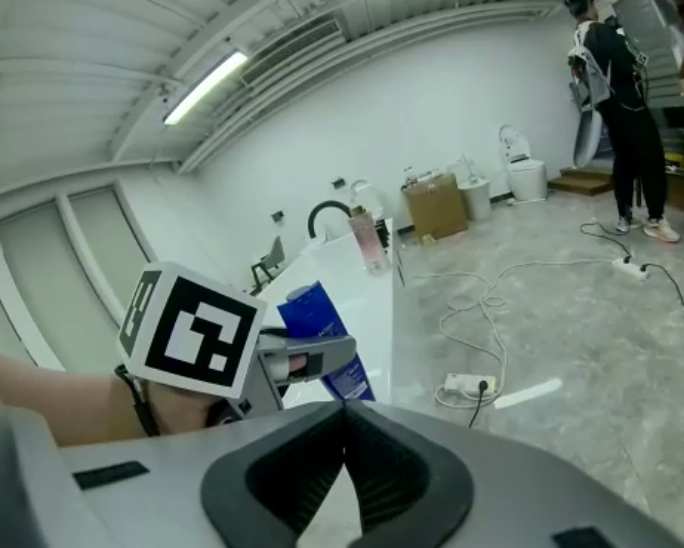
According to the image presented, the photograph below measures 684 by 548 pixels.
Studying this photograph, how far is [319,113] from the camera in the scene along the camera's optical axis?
9.012 feet

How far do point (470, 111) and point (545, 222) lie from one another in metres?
1.799

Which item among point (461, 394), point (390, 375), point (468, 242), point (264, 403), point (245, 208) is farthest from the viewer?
point (245, 208)

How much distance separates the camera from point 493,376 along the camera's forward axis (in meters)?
0.720

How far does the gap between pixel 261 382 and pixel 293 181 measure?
11.196 feet

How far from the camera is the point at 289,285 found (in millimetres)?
1142

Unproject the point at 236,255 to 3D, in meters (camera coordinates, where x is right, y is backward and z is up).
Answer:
(-1.840, -3.702, 0.339)

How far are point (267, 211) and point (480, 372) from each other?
11.323 feet

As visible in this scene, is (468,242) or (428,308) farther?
(468,242)

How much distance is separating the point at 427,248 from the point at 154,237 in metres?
3.386

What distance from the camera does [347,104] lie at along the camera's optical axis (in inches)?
103.87

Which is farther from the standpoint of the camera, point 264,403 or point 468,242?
point 468,242

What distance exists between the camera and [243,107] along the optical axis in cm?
245.1

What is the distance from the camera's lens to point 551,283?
974 mm

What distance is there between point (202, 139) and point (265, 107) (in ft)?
3.946

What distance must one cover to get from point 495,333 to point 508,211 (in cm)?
208.7

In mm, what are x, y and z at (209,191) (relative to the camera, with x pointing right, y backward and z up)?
(-2260, -3443, 1434)

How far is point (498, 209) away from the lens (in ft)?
7.961

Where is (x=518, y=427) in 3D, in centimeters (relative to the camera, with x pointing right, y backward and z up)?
(57.1, -50.8, -48.3)

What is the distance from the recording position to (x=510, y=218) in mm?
2028

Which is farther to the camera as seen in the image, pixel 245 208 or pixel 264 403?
pixel 245 208

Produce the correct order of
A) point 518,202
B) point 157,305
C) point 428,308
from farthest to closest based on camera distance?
point 518,202 > point 428,308 > point 157,305

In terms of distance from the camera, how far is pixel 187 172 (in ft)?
10.398
